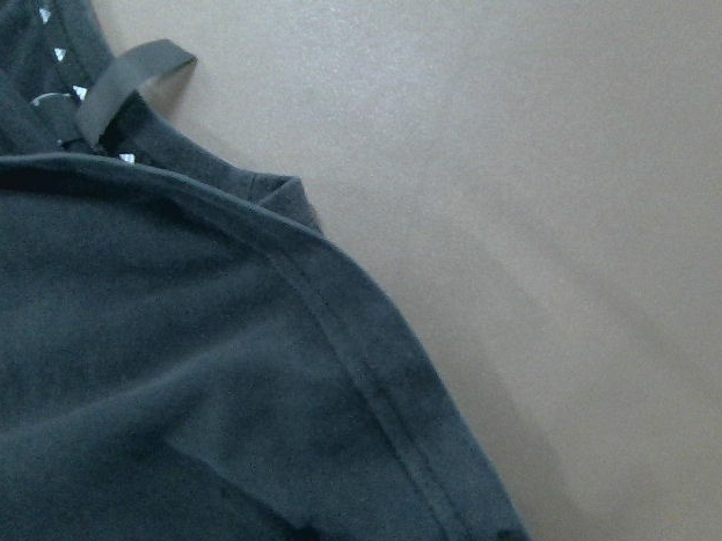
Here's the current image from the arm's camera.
Question: Between the spot at (x=85, y=437) and the spot at (x=345, y=77), which is further from where the shot was taken?
Answer: The spot at (x=345, y=77)

Question: Where along the depth axis is the spot at (x=710, y=476), counting from the camera? Roughly is fine. Say it as you would aloud.
Answer: Sixteen centimetres

Question: How far from the camera would you say the spot at (x=181, y=382) is? Roughly is fine. Say it as you would aloud.
Answer: Seventeen centimetres

Question: Which is more close to camera, the spot at (x=609, y=268) or the spot at (x=227, y=101)?
Answer: The spot at (x=609, y=268)

Question: distance camera the spot at (x=517, y=228)
Roughly is fine. Say it as you would aloud.
Answer: Eighteen centimetres

